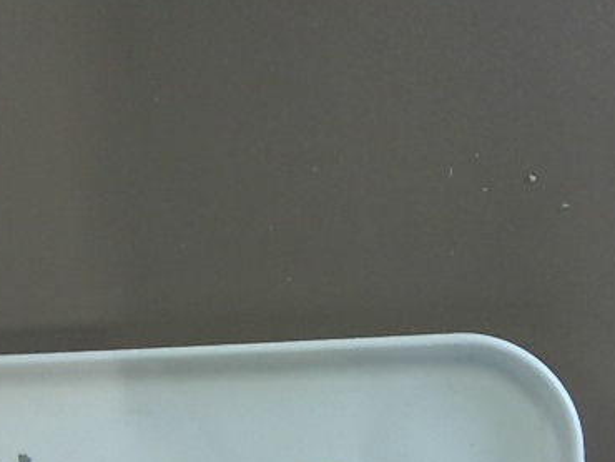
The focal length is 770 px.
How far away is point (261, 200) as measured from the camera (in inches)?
10.14

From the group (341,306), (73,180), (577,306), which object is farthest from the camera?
(73,180)

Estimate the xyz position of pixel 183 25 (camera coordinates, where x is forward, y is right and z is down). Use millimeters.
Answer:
(267, -41, -68)

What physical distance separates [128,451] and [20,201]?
9.5cm

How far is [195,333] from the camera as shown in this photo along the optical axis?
0.263m

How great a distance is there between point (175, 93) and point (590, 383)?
16.5 cm

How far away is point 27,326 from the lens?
280 mm

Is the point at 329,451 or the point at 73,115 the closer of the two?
the point at 329,451

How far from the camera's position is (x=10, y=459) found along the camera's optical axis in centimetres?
28.0

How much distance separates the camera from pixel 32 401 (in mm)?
277

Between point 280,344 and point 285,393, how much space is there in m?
0.017

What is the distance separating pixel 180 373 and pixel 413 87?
0.400ft

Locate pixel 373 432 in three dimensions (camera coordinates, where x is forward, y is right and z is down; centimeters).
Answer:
(24.3, 2.1, 6.5)

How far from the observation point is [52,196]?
279 millimetres

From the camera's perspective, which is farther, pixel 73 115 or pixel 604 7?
pixel 73 115

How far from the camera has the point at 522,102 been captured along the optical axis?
235 mm

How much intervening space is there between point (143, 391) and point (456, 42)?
155 mm

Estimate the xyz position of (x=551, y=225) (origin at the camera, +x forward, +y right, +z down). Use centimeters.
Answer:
(23.2, 7.5, -0.2)

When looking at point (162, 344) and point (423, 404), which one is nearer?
point (423, 404)

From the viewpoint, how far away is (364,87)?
0.817ft

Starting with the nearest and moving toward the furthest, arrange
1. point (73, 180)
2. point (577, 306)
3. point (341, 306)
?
point (577, 306), point (341, 306), point (73, 180)

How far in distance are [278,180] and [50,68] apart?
91mm

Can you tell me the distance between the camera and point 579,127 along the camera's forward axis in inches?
9.07
